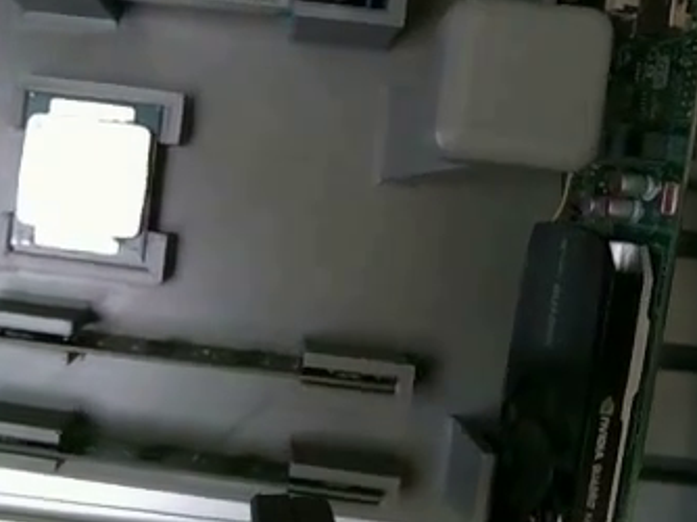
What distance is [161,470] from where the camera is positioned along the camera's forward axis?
0.863ft

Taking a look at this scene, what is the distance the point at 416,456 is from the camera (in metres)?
0.291

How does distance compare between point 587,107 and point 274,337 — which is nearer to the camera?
point 587,107

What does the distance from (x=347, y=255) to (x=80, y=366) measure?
3.96 inches

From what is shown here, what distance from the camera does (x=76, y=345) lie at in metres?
0.257

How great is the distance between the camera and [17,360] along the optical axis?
27.6 cm

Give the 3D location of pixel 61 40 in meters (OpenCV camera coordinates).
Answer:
(-0.099, -0.077, 0.271)

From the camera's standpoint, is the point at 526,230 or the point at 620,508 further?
the point at 526,230

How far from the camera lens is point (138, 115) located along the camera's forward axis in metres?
0.265

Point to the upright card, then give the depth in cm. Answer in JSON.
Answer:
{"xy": [593, 391], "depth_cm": 22.0}

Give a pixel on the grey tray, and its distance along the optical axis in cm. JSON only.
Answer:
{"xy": [353, 266], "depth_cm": 28.6}

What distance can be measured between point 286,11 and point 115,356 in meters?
0.123

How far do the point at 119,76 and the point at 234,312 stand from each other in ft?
0.298

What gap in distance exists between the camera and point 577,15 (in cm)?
14.8

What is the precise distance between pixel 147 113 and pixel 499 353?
145mm

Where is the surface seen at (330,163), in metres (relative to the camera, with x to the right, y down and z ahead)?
(-0.007, -0.033, 0.283)

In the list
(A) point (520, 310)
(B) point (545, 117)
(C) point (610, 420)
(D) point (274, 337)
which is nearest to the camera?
(B) point (545, 117)

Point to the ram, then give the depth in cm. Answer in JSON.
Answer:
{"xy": [188, 353], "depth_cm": 27.1}

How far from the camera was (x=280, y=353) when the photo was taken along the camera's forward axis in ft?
0.936

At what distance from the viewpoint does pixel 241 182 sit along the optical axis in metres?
0.280
